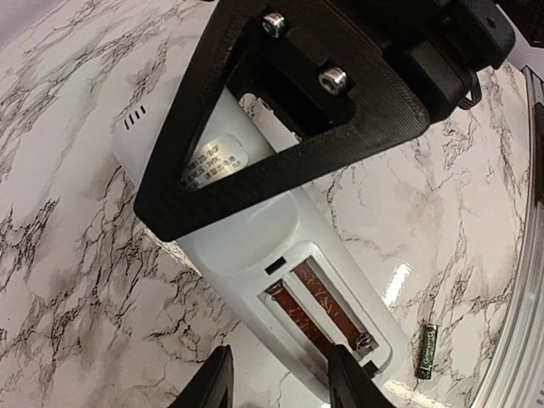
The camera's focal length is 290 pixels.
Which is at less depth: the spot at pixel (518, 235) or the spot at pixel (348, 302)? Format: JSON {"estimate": "spot at pixel (348, 302)"}
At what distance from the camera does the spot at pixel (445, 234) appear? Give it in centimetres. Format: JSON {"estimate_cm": 21.2}
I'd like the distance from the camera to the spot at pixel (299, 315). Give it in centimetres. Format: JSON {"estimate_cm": 8.8}
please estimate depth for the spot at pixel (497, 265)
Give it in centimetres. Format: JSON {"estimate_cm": 20.8}
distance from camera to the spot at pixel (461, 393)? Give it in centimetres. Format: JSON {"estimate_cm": 16.8}
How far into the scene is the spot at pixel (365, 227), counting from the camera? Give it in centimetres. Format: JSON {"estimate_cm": 20.7}
